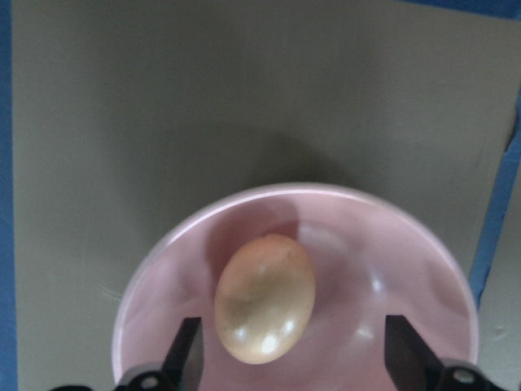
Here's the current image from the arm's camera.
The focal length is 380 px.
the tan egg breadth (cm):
4.4
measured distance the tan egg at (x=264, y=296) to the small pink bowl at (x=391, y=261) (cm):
5.6
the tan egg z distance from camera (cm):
15.4
